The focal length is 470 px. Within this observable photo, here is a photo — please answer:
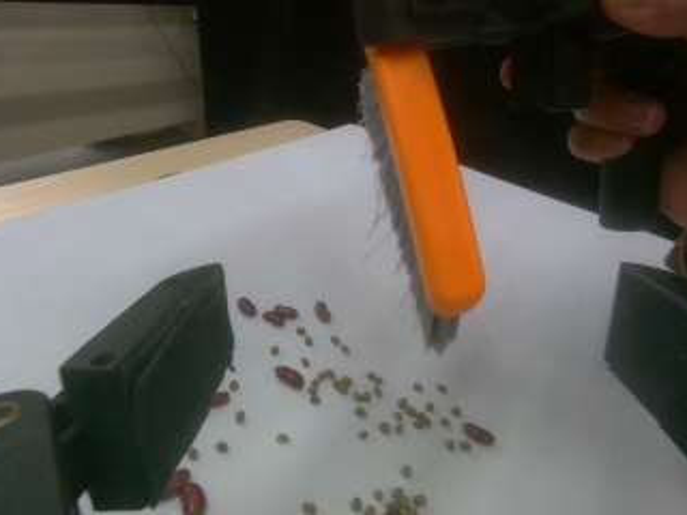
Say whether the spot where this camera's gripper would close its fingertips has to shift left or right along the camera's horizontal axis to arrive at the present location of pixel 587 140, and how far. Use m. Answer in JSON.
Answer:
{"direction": "right", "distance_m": 0.086}

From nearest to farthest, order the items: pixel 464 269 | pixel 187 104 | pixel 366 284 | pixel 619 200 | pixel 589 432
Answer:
1. pixel 464 269
2. pixel 619 200
3. pixel 589 432
4. pixel 366 284
5. pixel 187 104

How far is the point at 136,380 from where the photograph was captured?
64 mm

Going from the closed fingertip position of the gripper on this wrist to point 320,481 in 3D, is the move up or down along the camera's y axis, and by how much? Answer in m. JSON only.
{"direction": "down", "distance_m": 0.092}

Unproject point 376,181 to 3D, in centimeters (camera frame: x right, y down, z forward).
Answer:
(3.5, -7.9, 48.0)

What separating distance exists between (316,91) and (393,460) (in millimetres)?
1255

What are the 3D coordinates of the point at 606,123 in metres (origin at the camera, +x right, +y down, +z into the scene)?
(0.103, -0.053, 0.176)

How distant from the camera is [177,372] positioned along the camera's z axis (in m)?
0.073

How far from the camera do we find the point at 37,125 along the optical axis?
4.435ft

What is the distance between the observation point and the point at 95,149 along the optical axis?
155.4 cm

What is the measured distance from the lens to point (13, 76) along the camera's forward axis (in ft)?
4.146

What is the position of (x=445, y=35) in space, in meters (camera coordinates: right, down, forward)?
(0.036, -0.078, 0.161)

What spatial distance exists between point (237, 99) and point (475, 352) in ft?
4.662

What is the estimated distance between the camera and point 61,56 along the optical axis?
131.6 centimetres

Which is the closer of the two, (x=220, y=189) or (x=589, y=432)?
(x=589, y=432)

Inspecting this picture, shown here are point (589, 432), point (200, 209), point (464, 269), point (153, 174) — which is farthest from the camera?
point (153, 174)

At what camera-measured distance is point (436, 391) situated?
0.256 m

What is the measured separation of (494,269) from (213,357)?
0.313 m

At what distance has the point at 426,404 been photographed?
24.8 cm

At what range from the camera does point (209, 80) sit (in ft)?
5.021

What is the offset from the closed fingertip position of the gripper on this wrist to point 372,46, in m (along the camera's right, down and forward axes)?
(-0.007, -0.083, 0.053)

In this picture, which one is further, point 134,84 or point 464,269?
point 134,84

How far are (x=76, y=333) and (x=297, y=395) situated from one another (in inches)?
5.14

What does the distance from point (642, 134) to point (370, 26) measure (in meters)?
0.110

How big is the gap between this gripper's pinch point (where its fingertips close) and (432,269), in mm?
44

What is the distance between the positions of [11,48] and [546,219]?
1.398m

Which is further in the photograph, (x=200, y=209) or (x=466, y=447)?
(x=200, y=209)
